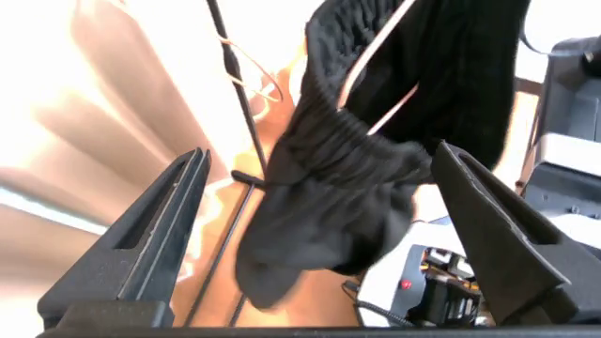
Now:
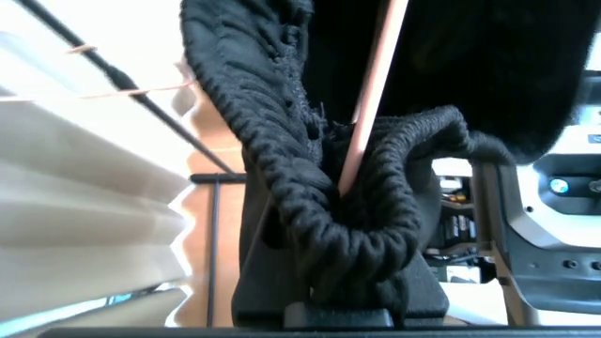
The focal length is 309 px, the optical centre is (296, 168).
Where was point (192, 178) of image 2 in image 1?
[232, 173]
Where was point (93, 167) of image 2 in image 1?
[168, 126]
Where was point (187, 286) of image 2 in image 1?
[190, 265]
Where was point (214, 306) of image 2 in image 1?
[205, 294]
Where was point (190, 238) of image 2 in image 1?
[211, 223]
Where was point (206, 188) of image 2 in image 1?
[241, 186]
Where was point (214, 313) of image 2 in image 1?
[203, 300]
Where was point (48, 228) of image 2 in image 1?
[120, 156]
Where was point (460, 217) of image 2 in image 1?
[469, 301]
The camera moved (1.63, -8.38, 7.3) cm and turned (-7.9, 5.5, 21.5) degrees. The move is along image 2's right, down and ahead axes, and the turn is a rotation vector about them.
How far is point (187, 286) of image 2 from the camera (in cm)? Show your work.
In image 1: (190, 265)
Lens distortion: small
Corrected for the turn = (190, 265) rotated by (7.9, -5.5, -21.5) degrees = (197, 260)
Disparity in y = 260 - 286 = -26 px
Pixels from centre = 260 - 168 = 92 px
Depth = (focal length × move down - pixels from centre × move ahead) / disparity = (309 × (-8.38) - 92 × 7.3) / (-26) = (-2589.42 - 671.6) / (-26) = -3261.02 / (-26) = 125.4 cm
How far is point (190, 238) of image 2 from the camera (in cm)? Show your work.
In image 1: (211, 223)
Lens distortion: small
Corrected for the turn = (211, 223) rotated by (7.9, -5.5, -21.5) degrees = (200, 215)
Disparity in y = 215 - 238 = -23 px
Pixels from centre = 215 - 168 = 47 px
Depth = (focal length × move down - pixels from centre × move ahead) / disparity = (309 × (-8.38) - 47 × 7.3) / (-23) = (-2589.42 - 343.1) / (-23) = -2932.52 / (-23) = 127.5 cm
